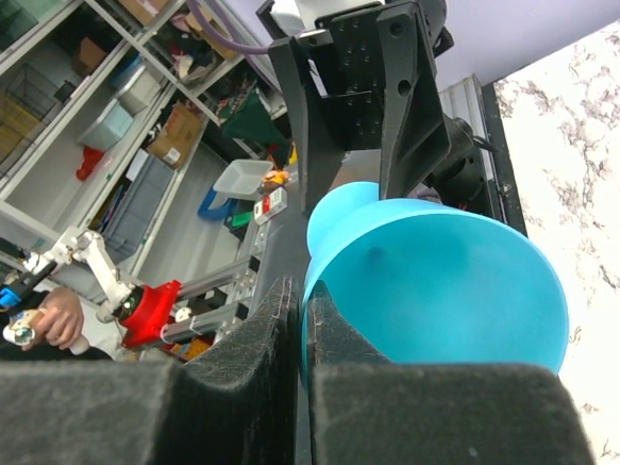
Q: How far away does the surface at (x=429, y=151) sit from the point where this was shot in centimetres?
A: Approximately 28.1 centimeters
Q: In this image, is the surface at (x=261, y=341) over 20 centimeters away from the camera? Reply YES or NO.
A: NO
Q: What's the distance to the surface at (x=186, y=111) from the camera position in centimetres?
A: Approximately 261.4 centimeters
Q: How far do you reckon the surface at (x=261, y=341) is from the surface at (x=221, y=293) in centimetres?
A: Approximately 89.1 centimeters
